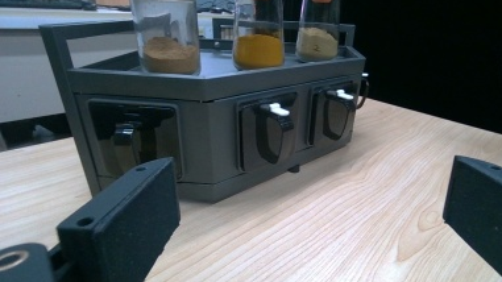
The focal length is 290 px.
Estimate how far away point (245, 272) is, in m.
0.27
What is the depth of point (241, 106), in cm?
33.2
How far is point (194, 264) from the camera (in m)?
0.27
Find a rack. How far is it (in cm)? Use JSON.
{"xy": [218, 84], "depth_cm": 30.4}
